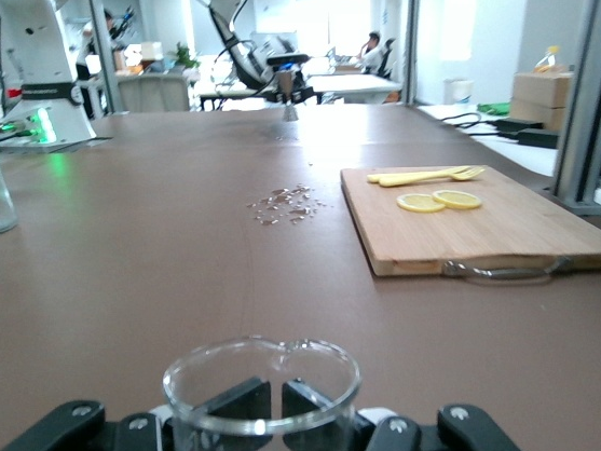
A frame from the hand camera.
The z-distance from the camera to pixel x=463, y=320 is 31 centimetres.
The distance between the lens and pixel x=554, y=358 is 27 centimetres.
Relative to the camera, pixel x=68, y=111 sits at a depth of 102 centimetres.
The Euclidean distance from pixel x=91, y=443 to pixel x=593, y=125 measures 58 centimetres.
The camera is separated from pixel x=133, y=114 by 164 centimetres.
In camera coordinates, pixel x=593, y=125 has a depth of 48 centimetres.
